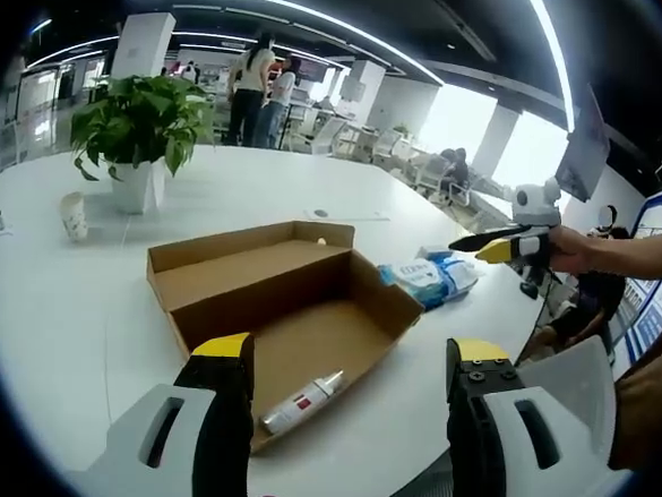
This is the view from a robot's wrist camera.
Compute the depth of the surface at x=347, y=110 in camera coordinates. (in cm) Its depth is about 418.7 cm.
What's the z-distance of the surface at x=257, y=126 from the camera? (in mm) 2495 mm, roughly.
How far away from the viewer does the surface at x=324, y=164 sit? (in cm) It's 106.2 cm away.
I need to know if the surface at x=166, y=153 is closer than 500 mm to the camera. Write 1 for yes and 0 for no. 1
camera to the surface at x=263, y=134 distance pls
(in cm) The surface at x=263, y=134 sits about 262.3 cm away.
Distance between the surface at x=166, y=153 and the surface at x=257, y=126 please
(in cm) Close to 260.5 cm.
